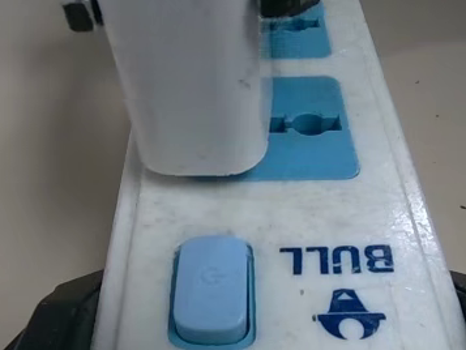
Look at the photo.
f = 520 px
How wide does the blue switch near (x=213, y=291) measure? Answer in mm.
About 11 millimeters, judging by the image.

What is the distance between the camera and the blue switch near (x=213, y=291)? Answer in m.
Roughly 0.077 meters.

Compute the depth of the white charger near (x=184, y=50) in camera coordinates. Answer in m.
0.070 meters.

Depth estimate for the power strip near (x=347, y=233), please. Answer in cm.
It's 8.7 centimeters away.

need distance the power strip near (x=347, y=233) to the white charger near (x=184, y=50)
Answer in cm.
That's roughly 4.0 centimeters.

